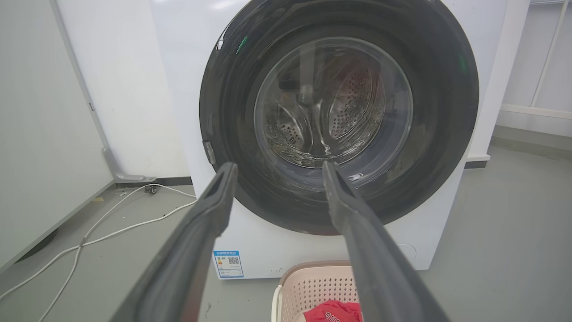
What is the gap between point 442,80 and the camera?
14.15 inches

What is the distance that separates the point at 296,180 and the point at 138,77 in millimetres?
911

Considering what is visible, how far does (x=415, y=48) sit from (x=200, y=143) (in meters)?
0.427

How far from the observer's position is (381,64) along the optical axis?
15.96 inches

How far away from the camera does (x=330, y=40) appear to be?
1.240ft

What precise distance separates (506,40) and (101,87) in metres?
1.817

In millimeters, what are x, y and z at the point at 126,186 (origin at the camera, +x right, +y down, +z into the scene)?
(-863, 174, 1192)

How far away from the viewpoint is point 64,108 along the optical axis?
0.893 meters

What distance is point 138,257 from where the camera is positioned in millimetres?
773

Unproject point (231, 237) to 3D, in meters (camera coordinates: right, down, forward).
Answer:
(-0.134, 0.213, 0.564)

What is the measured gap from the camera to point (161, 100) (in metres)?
1.009

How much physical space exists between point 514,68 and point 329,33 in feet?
4.887

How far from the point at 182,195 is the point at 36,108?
65.4 cm

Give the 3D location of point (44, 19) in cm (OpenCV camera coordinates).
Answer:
(-93.2, -53.0, 79.4)

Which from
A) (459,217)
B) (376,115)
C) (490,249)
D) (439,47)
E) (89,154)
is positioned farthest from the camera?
(89,154)

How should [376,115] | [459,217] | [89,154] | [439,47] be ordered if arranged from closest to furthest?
[439,47] < [376,115] < [459,217] < [89,154]

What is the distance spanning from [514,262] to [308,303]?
0.669 metres

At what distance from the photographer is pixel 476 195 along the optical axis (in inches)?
37.51

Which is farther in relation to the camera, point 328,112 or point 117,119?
point 117,119

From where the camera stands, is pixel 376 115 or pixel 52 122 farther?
pixel 52 122

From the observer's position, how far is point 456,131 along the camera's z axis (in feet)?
1.267

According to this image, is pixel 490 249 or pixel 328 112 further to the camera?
pixel 490 249

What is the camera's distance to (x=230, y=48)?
357 mm
